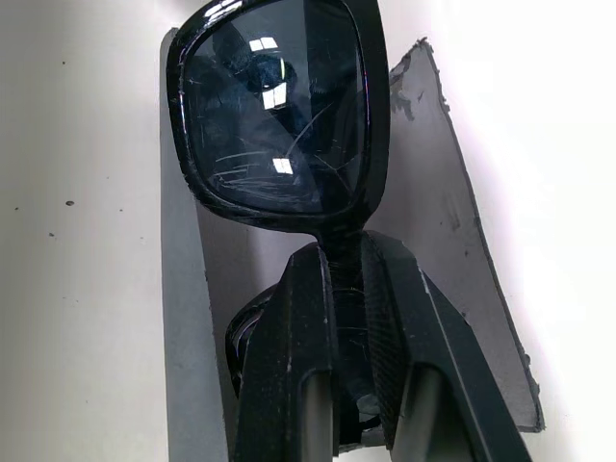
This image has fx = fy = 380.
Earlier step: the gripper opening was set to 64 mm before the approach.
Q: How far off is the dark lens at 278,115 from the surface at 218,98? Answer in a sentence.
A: It's about 1.5 centimetres.
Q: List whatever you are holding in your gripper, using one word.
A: Sunglasses
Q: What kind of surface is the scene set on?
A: Everything is over a plain, pale surface with a few small dark specks.
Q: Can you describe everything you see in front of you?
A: My dark gripper jaws are closed around a pair of black sunglasses with scratched, shiny lenses. Beneath them is a grey, rough-edged object with a raised strip along its left side. It sits on a pale surface marked with a few dark specks.
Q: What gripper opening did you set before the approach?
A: I set the gripper opening to 64 mm.
